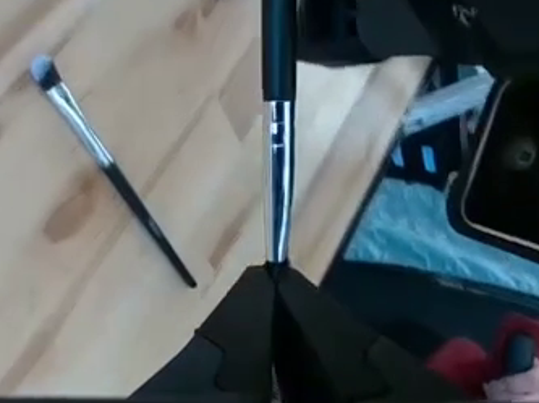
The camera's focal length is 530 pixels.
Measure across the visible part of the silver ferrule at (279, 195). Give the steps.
Actual size ≈ 3.2 cm
Endpoints: (279, 101), (279, 263)
Size in the image = 263 − 101 = 162 px
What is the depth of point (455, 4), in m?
0.099
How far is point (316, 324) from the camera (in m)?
0.079
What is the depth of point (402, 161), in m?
0.709
